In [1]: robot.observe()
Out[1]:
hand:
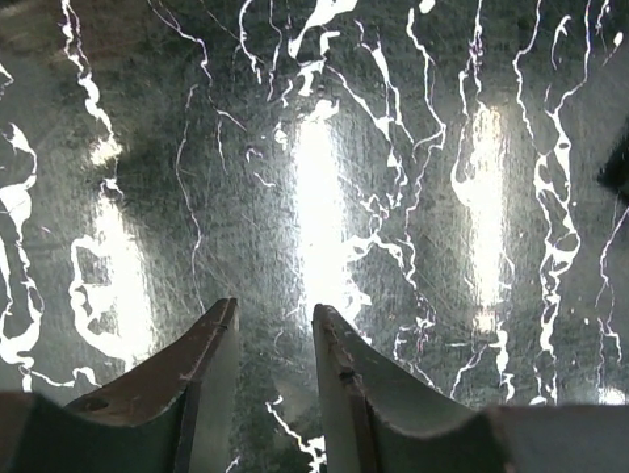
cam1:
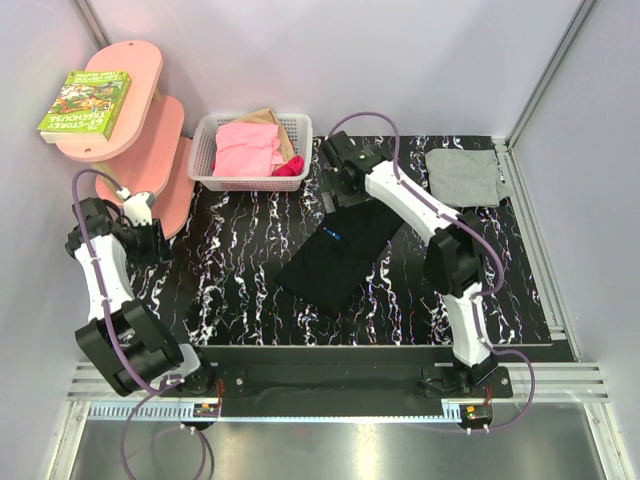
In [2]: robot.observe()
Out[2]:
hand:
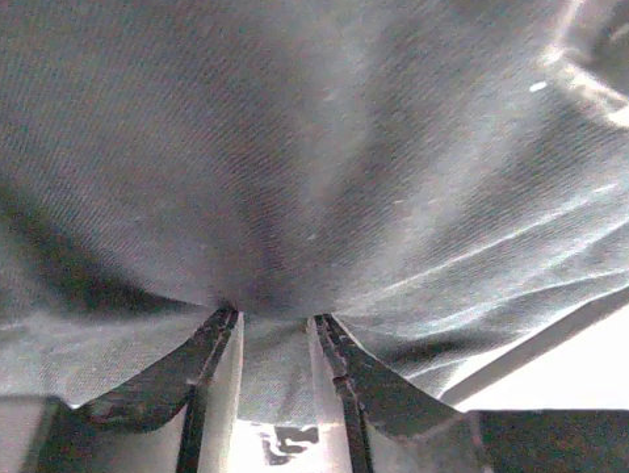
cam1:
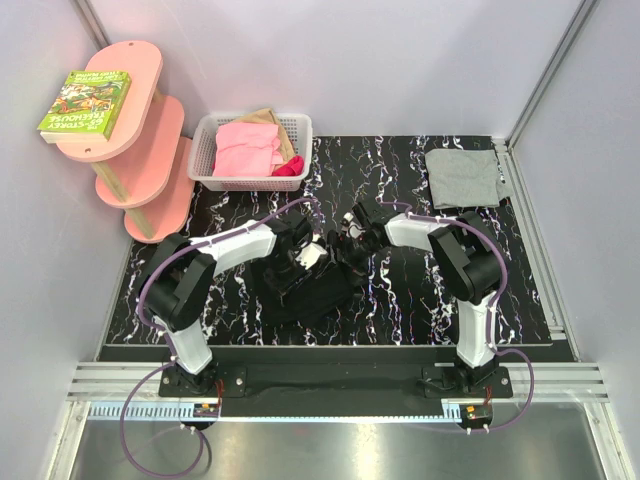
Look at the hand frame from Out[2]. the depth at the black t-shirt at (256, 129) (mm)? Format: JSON {"estimate_mm": 108}
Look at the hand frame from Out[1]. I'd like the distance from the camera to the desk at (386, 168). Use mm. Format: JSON {"estimate_mm": 286}
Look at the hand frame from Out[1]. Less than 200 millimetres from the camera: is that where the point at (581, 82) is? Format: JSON {"estimate": false}
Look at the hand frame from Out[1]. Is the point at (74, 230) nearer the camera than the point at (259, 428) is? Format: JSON {"estimate": true}
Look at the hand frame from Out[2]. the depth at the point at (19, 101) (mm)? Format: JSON {"estimate_mm": 93}
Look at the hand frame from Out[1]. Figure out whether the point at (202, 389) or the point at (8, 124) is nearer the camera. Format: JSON {"estimate": "point at (202, 389)"}
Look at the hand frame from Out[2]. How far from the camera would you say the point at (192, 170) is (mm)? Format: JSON {"estimate_mm": 112}
